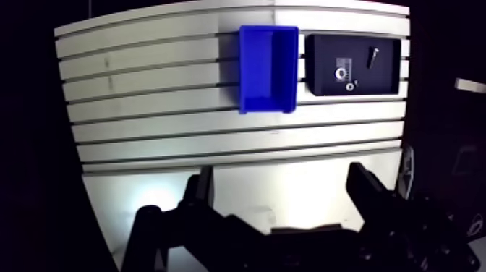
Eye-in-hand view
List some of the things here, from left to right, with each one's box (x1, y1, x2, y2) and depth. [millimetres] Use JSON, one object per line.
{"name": "blue plastic bin", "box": [239, 25, 299, 114], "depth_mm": 528}
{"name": "black tray", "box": [305, 35, 401, 96], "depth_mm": 524}

